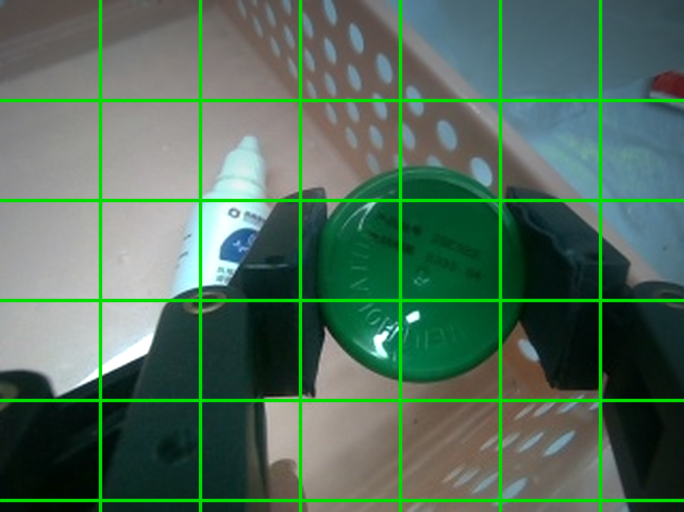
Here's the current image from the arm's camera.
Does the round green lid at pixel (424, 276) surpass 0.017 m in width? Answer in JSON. {"estimate": true}
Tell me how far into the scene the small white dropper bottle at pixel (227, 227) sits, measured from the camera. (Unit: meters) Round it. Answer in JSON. {"estimate_m": 0.16}
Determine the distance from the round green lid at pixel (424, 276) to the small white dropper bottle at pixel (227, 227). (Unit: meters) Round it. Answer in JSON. {"estimate_m": 0.10}
